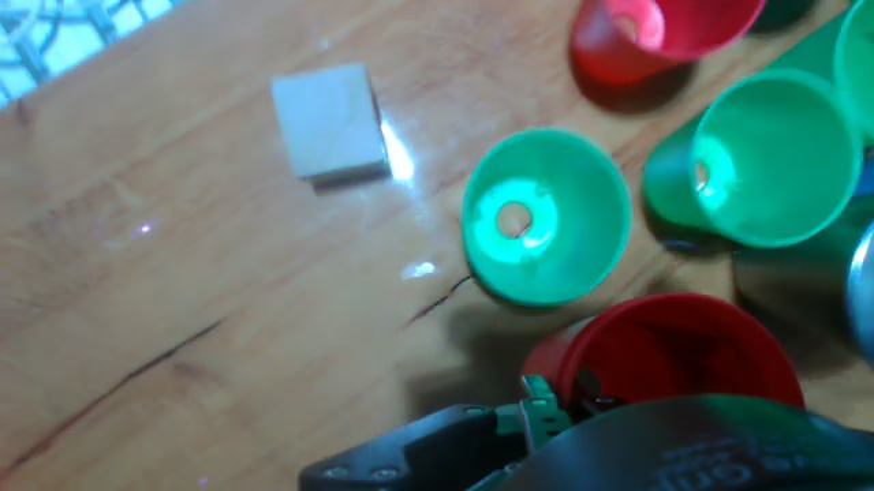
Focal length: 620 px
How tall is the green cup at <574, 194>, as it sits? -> 8.2 centimeters
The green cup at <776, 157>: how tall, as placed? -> 9.2 centimeters
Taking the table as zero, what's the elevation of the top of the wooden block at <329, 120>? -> 5.2 centimeters
